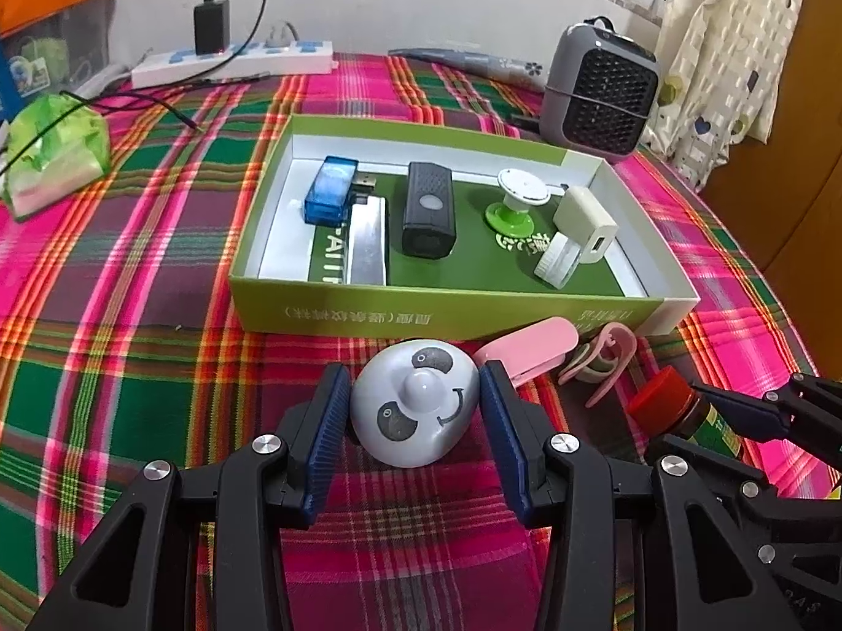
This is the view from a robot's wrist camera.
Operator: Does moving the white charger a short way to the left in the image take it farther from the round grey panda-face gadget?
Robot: No.
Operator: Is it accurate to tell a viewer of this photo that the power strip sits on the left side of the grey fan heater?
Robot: Yes.
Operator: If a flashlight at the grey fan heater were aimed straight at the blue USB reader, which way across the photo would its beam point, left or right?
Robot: Left.
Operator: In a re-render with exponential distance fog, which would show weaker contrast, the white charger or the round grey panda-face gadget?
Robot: The white charger.
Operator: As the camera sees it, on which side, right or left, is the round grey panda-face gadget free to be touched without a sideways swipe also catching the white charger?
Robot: Left.
